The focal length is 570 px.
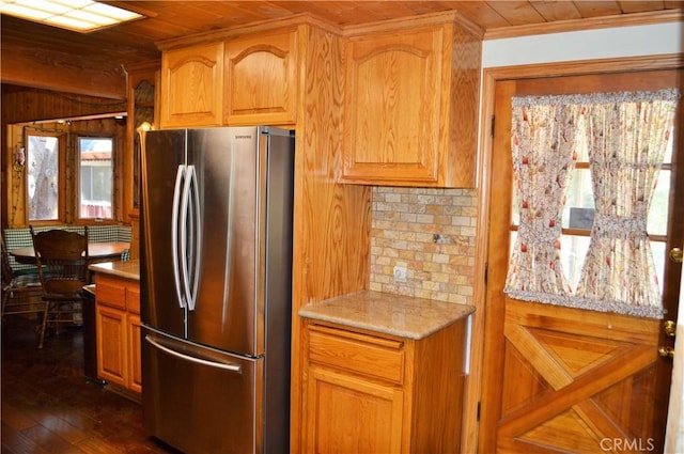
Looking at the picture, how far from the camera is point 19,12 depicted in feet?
8.87

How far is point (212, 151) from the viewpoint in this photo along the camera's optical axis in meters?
2.70

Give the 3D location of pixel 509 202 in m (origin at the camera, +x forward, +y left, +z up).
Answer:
(2.85, -0.84, 0.12)

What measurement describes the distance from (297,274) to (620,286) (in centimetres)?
149

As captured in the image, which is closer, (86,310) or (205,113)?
(205,113)

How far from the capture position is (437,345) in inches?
103

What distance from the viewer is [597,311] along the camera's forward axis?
2.63 m

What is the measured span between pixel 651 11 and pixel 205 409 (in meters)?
2.76

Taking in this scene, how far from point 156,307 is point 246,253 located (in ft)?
2.36

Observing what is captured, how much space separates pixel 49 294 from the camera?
16.8 feet

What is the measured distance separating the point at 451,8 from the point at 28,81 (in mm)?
3031

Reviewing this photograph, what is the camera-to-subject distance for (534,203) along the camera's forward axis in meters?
2.76

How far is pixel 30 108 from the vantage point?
6148 mm

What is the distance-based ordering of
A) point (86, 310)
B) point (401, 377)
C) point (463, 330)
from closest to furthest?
1. point (401, 377)
2. point (463, 330)
3. point (86, 310)

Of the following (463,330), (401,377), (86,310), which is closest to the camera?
(401,377)

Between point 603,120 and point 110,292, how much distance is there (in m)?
3.10

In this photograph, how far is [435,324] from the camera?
8.42 ft

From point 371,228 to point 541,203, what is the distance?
947mm

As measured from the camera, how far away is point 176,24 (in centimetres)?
283

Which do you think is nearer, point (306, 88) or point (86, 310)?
point (306, 88)

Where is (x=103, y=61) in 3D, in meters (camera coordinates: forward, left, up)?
(4.17, 1.76, 1.22)

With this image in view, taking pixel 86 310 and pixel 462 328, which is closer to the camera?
pixel 462 328

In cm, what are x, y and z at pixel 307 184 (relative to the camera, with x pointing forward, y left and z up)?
(273, 17, 21)
